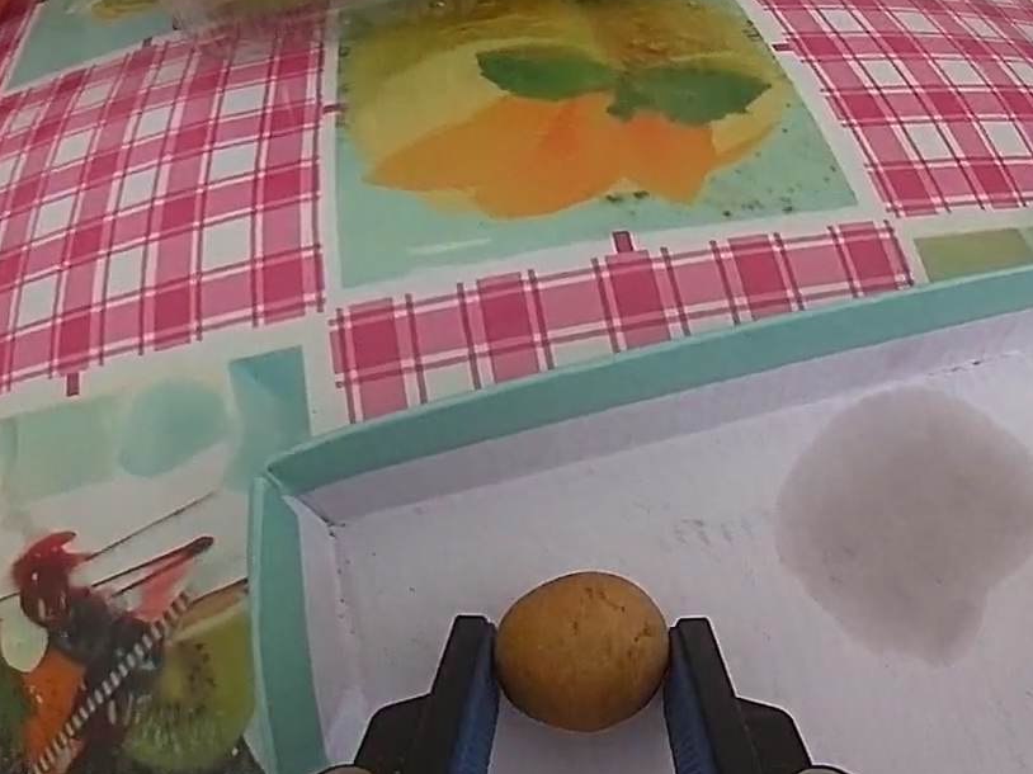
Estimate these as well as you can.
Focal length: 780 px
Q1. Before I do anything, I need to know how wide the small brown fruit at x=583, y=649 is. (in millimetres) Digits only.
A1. 25

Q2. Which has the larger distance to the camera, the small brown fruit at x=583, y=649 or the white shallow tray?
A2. white shallow tray

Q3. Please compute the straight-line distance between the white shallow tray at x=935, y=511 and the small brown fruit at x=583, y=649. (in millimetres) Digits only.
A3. 77

